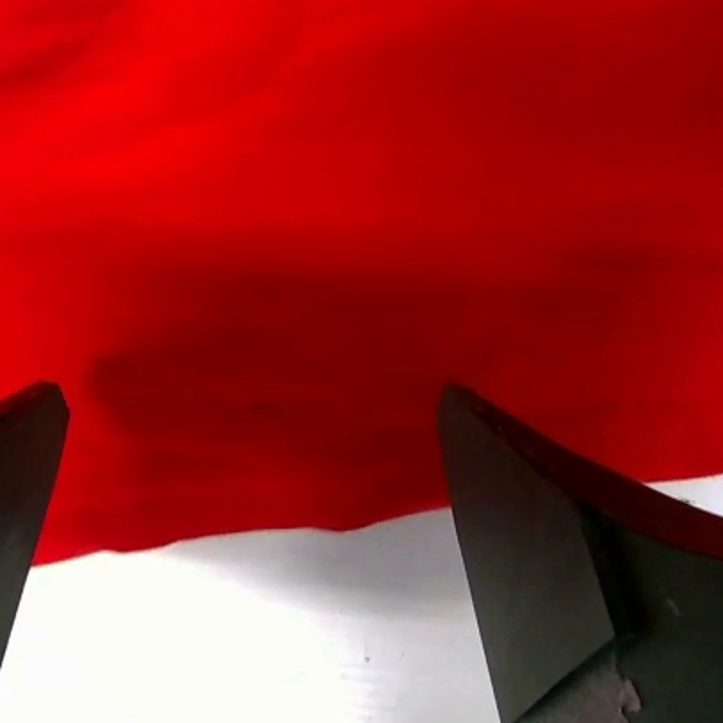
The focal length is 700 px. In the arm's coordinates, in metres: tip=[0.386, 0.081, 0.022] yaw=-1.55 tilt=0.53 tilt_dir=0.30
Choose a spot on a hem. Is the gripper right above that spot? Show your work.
Hem: pixel (244, 520)
Spot straight below the gripper: (261, 379)
Error right in the image ≈ -0.005 m
Error up in the image ≈ -0.041 m
Image right, in the arm's axes = (cos(yaw), sin(yaw)) = (cos(-1.55), sin(-1.55)) = (0.021, -1.000)
Image up, in the arm's axes = (-sin(yaw), cos(yaw)) = (1.000, 0.021)
Move = error right × image right + error up × image up = -0.005 × (0.021, -1.000) + (-0.041) × (1.000, 0.021) = (-0.041, 0.004) m
Goal = tip + move = (0.386, 0.081) + (-0.041, 0.004) = (0.345, 0.085) m
Length of the move = √((-0.041)² + 0.004²) = 0.041 m
Lined up (within 0.02 m)? 0.041 ≥ 0.02, so no
